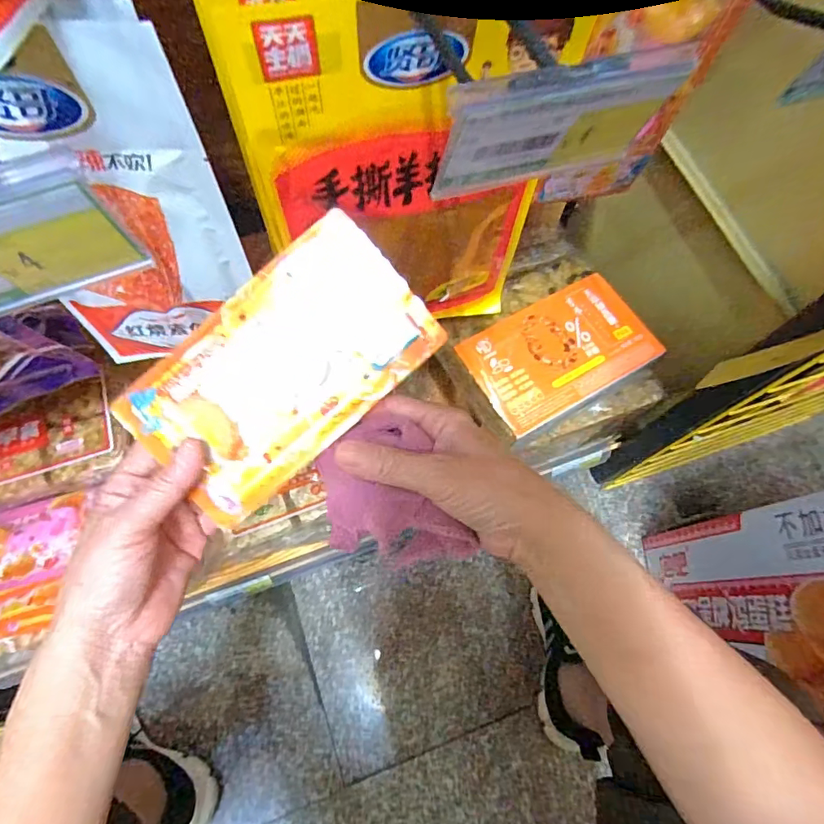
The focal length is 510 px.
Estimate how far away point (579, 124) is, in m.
0.161
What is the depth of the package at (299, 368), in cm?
28.9
